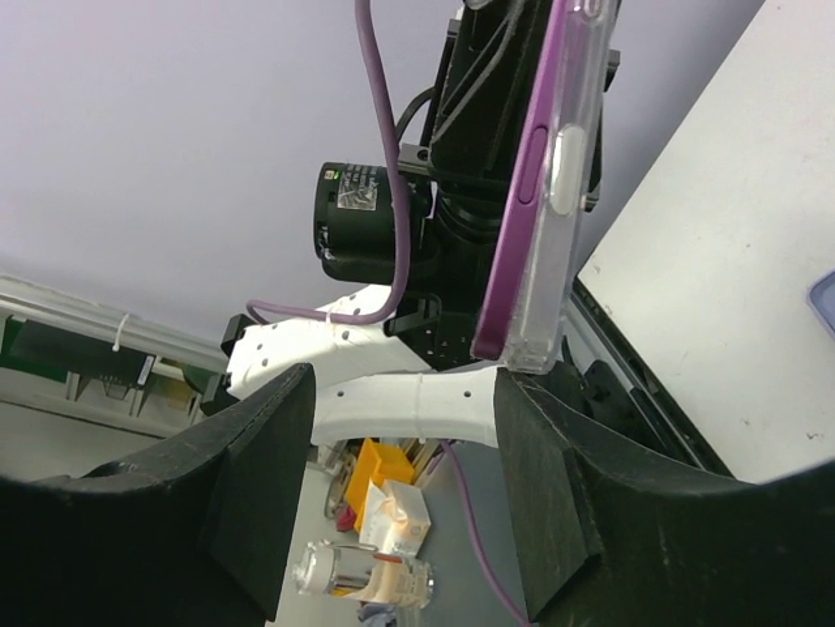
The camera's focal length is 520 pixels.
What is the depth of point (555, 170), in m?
0.11
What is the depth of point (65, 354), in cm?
76.2
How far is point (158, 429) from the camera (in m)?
2.63
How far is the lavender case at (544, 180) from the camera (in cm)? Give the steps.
True span ≈ 1.7 cm
Endpoints: (513, 173), (586, 190)
Span in the image = √((586 − 513)² + (190 − 173)²) = 75 px
Depth = focal length × true span / span in the image = 520 × 1.7 / 75 = 11.8 cm
